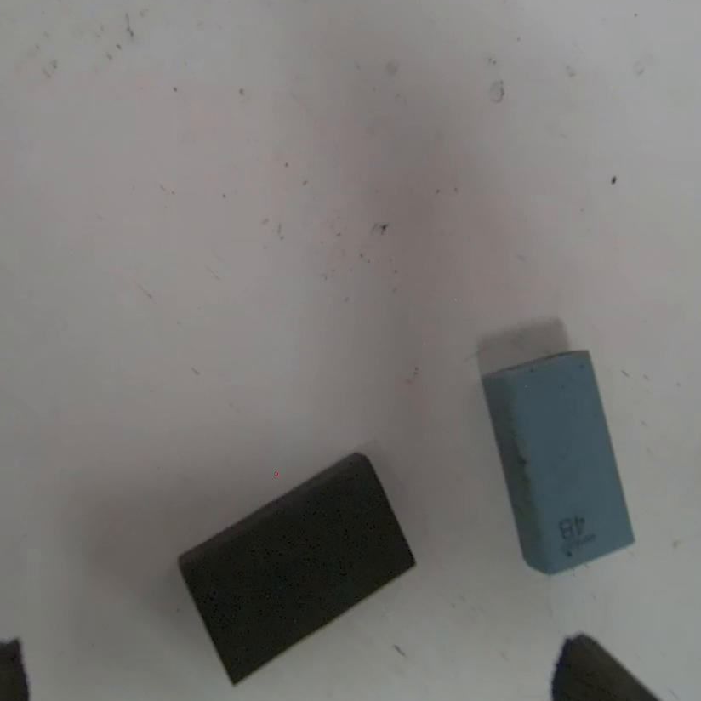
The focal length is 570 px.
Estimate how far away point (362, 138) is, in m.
0.14
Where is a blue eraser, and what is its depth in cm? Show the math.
Pixel: (544, 399)
Opposite edges: (505, 476), (611, 450)
Size in the image = √((611 − 505)² + (476 − 450)²) = 109 px
Real size ≈ 2.6 cm
Distance from the camera = focal length × real size ÷ size in the image = 570 × 2.6 ÷ 109 = 13.6 cm
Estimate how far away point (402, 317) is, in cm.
13.6
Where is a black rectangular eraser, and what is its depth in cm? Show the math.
Pixel: (271, 579)
Opposite edges: (203, 622), (391, 511)
Size in the image = √((391 − 203)² + (622 − 511)²) = 218 px
Real size ≈ 4.4 cm
Distance from the camera = focal length × real size ÷ size in the image = 570 × 4.4 ÷ 218 = 11.5 cm
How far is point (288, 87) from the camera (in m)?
0.13
